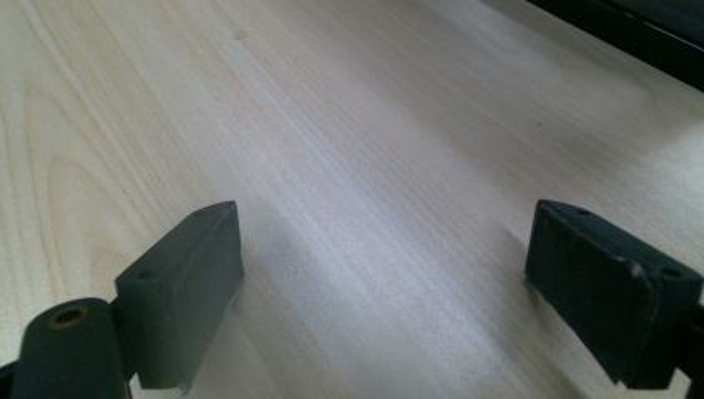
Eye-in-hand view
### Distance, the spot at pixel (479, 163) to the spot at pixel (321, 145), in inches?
Approximately 2.1 in

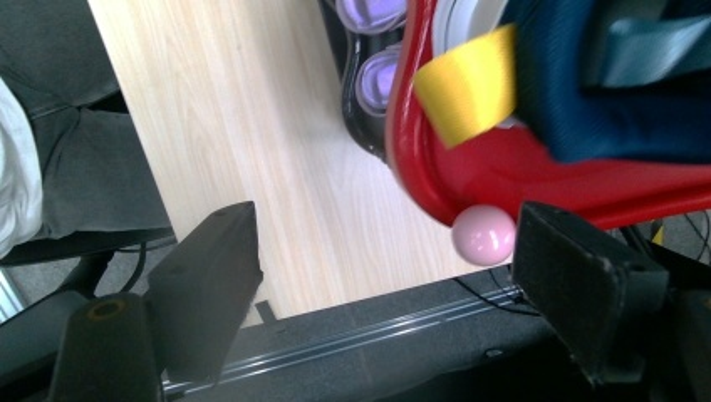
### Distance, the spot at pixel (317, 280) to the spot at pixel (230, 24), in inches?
Approximately 14.5 in

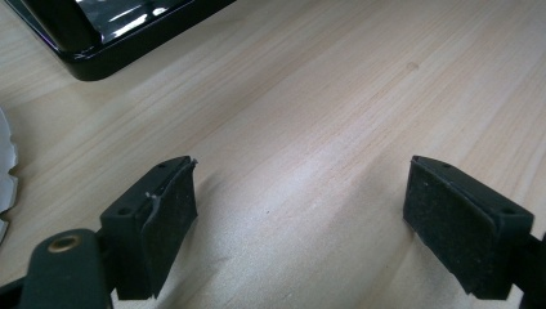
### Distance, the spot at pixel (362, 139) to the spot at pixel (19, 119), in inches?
Approximately 5.9 in

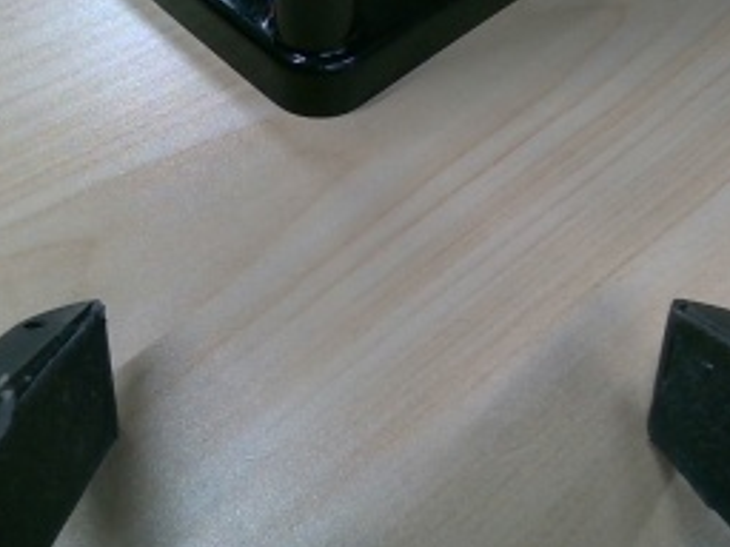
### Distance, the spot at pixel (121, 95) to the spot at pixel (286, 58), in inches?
Approximately 1.5 in

